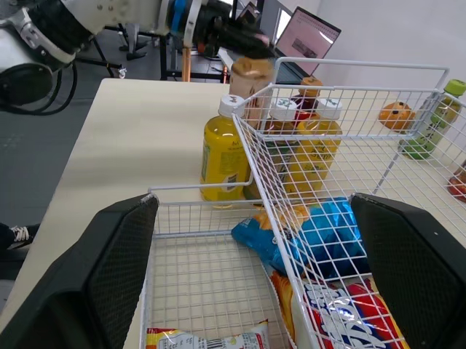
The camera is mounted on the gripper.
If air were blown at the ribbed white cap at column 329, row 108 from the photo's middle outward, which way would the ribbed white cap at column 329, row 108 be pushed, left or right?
right
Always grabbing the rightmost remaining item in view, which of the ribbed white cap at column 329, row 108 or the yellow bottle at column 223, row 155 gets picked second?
the yellow bottle
